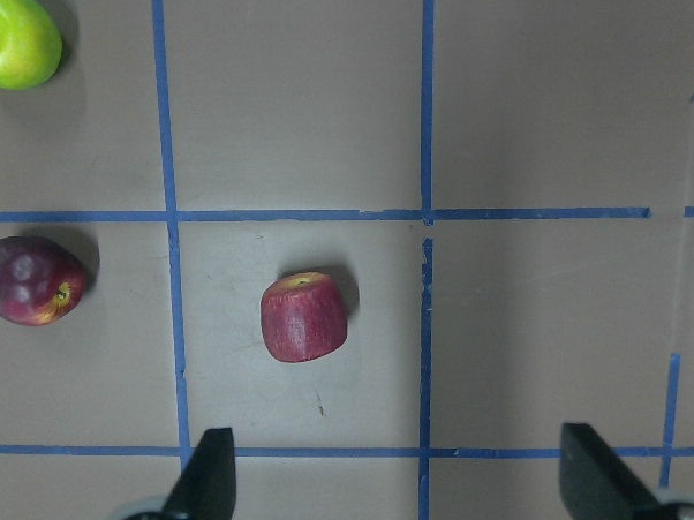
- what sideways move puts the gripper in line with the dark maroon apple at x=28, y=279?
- 28.9 centimetres to the left, roughly.
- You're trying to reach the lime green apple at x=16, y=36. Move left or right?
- Should be left.
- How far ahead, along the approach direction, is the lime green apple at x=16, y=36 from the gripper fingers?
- Roughly 28.4 centimetres.
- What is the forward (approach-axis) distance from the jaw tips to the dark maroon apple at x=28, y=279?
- Looks like 29.0 centimetres.
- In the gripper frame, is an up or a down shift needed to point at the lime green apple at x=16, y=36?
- Move up.
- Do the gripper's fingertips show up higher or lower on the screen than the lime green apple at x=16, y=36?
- In the picture, the gripper's fingertips appear lower than the lime green apple at x=16, y=36.
